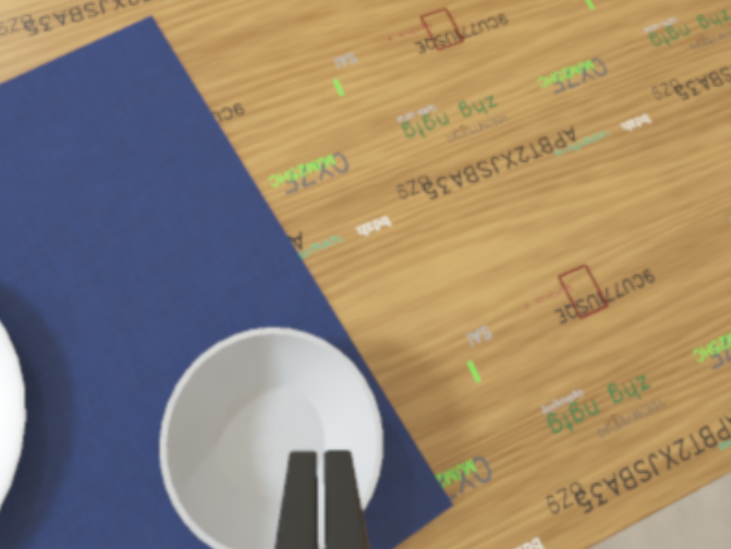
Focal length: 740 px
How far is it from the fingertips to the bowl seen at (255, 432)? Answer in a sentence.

Measured at the fingertips, my distance to the bowl seen at (255, 432) is 27.4 cm.

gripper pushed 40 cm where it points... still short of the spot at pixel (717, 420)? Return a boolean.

false

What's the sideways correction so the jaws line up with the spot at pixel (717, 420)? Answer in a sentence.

Seen from the wrist camera, the spot at pixel (717, 420) is offset from the fingertips by 23.5 cm to the right.

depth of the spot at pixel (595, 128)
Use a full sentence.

The camera's distance to the spot at pixel (595, 128) comes out to 49.2 cm.

